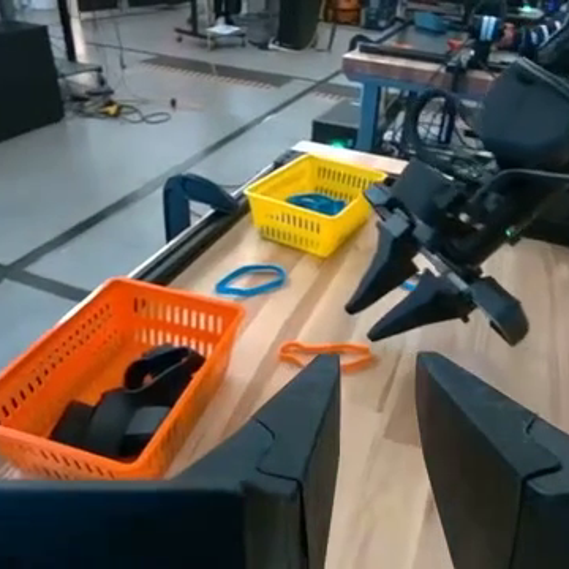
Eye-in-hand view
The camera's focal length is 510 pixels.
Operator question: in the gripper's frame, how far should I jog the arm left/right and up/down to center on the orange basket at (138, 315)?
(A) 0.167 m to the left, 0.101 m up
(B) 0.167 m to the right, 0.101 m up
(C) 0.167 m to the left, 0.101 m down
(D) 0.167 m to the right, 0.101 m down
(C)
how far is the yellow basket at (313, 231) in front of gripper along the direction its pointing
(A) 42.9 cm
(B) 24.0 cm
(A)
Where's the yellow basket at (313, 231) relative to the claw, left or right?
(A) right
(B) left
(B)
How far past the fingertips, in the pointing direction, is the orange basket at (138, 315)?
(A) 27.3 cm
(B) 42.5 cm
(A)
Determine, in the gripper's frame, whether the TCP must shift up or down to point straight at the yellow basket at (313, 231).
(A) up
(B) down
(B)
